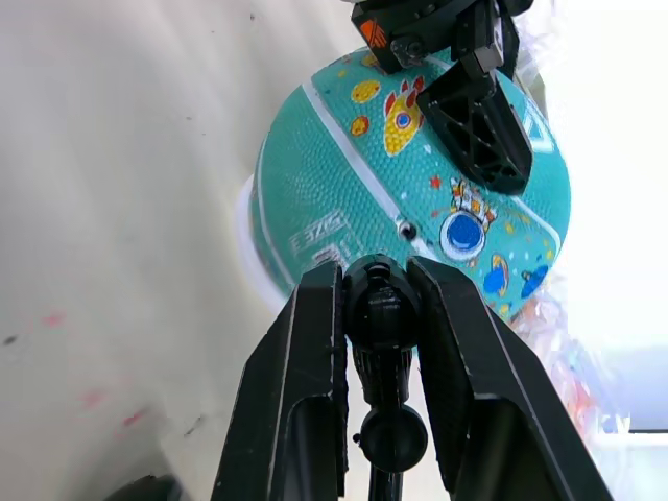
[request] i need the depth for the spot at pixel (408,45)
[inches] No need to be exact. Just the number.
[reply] 6
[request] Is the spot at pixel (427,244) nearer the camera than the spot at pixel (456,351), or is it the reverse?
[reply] spot at pixel (456,351)
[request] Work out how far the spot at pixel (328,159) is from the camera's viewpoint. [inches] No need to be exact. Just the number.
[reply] 6
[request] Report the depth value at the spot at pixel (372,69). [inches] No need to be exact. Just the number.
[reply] 7
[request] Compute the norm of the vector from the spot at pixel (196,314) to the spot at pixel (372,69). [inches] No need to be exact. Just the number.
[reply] 6
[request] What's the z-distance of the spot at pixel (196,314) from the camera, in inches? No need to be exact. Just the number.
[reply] 8
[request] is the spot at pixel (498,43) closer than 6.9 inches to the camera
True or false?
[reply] True
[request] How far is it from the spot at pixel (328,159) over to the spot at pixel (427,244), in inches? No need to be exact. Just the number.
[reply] 2
